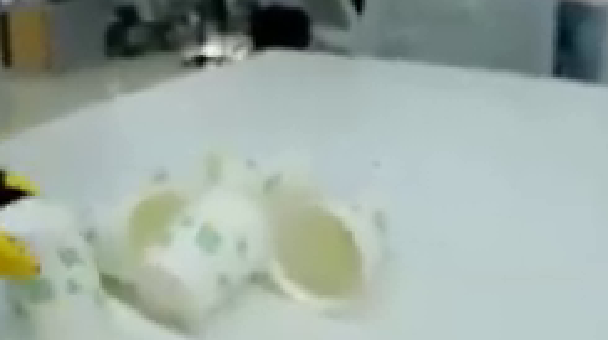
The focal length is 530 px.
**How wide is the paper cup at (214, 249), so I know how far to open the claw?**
57 mm or so.

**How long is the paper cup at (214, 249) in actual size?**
Around 101 mm long.

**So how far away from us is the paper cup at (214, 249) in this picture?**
Around 320 mm.

